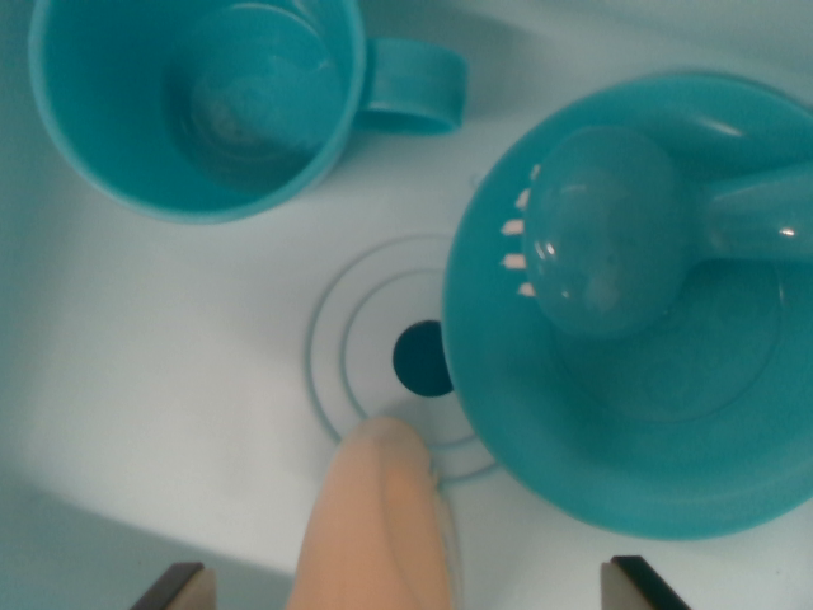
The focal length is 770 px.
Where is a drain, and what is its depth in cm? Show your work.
Location: (423, 359)
Endpoints: (412, 325), (427, 396)
Span in pixels = √((427 - 412)² + (396 - 325)²) = 73 px
True span ≈ 1.7 cm
Depth = focal length × true span / span in pixels = 770 × 1.7 / 73 = 17.9 cm
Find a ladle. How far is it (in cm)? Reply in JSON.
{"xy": [604, 229], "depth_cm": 14.5}
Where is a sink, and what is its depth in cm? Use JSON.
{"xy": [153, 420], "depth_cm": 18.4}
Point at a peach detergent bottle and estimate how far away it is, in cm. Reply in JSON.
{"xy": [377, 521], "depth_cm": 13.1}
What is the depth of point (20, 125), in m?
0.158
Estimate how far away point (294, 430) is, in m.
0.184
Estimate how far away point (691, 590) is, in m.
0.181
